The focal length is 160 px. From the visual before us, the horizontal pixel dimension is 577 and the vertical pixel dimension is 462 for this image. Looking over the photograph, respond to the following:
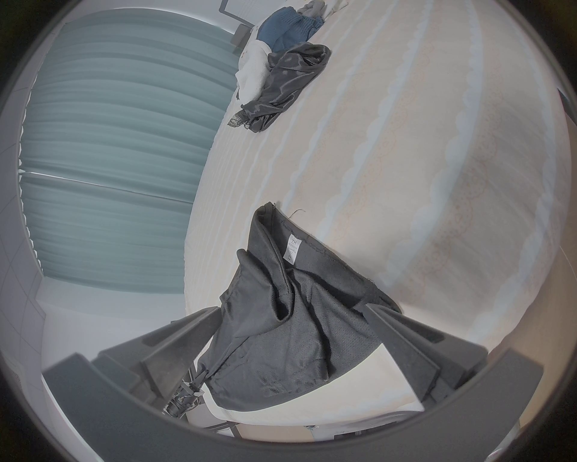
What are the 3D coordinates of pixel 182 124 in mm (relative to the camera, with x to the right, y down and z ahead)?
(-933, -949, 1045)

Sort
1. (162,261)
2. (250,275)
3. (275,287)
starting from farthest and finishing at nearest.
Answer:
(162,261)
(250,275)
(275,287)

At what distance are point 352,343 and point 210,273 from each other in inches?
18.30

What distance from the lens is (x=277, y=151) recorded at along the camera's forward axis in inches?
9.58

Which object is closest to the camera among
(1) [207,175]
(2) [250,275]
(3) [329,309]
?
(3) [329,309]

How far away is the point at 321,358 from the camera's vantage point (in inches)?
4.36

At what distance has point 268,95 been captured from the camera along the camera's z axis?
24.1 centimetres

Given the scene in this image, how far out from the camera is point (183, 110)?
97.1 cm

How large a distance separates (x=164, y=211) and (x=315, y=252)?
1853mm

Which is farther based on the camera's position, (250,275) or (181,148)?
(181,148)

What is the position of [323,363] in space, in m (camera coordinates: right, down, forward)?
(0.031, 0.112, 0.107)

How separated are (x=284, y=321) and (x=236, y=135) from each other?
578mm

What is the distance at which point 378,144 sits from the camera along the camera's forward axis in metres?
0.115

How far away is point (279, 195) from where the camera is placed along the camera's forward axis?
0.221 meters

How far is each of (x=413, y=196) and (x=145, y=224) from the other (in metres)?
2.084

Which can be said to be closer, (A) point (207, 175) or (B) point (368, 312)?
(B) point (368, 312)

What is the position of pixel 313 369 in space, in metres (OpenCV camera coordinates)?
(0.023, 0.120, 0.108)

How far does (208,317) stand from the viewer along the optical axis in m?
0.073

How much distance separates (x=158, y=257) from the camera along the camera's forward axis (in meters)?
1.629

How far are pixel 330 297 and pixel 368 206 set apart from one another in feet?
0.269

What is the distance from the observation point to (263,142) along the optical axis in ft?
0.960

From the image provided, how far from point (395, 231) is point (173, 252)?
7.419 feet

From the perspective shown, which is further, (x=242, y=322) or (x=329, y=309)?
(x=242, y=322)
